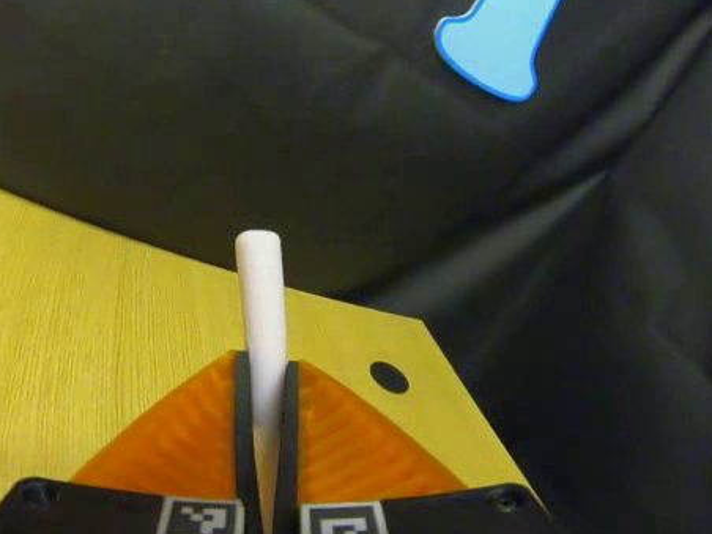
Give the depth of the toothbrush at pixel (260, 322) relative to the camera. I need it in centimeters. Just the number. 13.9
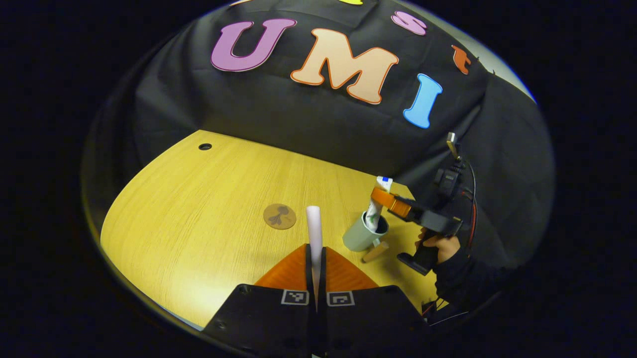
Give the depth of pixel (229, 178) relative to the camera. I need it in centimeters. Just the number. 42.5
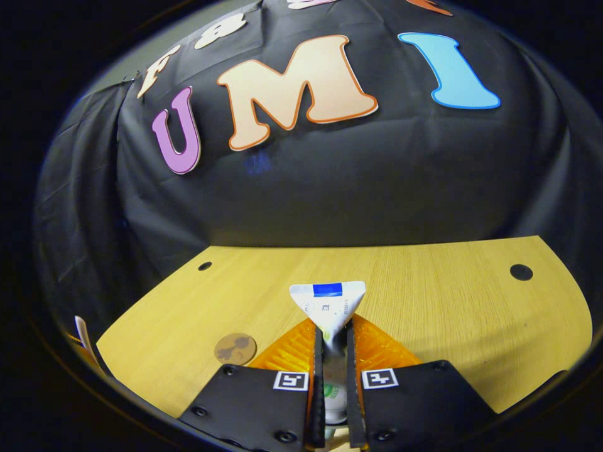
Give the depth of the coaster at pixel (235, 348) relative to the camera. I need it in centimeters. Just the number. 27.3
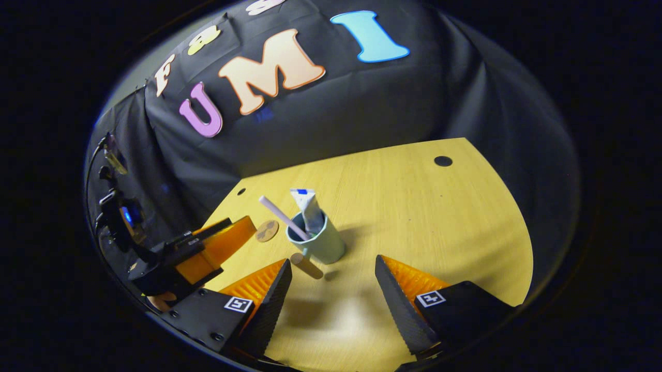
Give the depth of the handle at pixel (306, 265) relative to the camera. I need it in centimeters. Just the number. 23.0
